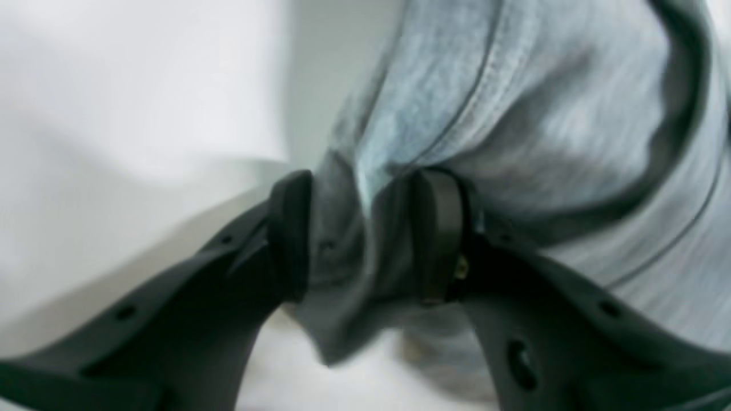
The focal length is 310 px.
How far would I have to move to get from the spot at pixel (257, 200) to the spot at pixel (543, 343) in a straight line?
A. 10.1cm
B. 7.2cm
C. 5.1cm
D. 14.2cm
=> A. 10.1cm
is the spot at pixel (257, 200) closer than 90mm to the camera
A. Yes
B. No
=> B. No
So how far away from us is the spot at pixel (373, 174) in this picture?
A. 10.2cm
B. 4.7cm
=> A. 10.2cm
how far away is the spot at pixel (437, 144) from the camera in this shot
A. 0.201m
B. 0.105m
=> B. 0.105m
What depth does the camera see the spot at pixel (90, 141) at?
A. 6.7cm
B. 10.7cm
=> B. 10.7cm
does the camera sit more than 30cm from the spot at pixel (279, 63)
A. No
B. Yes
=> A. No
